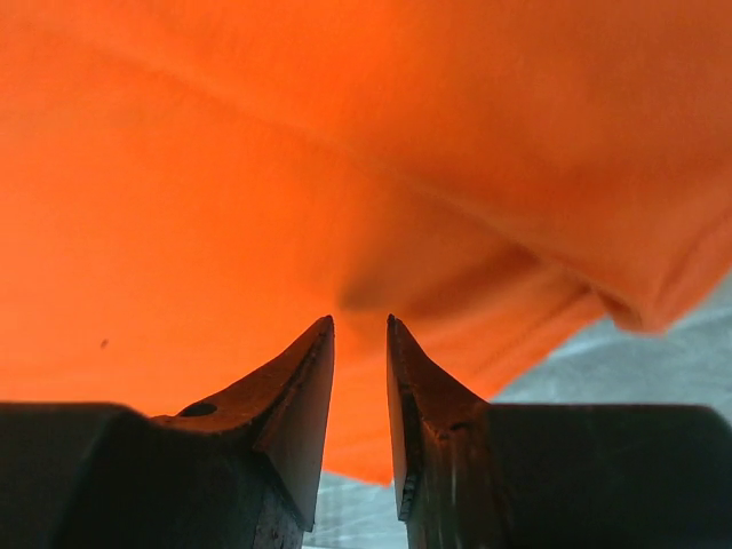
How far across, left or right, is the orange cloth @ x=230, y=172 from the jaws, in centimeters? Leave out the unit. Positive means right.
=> -3.3
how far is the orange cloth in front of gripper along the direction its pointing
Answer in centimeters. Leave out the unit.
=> 1.4
